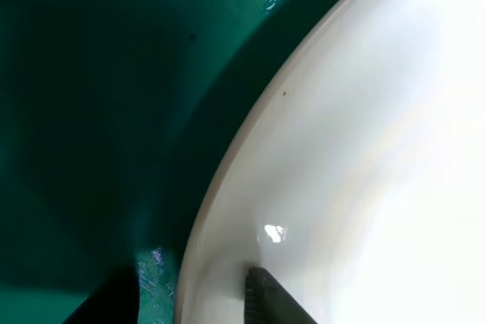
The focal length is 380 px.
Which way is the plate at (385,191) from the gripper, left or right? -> Right.
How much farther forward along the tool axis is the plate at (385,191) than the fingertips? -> 0.9 cm.
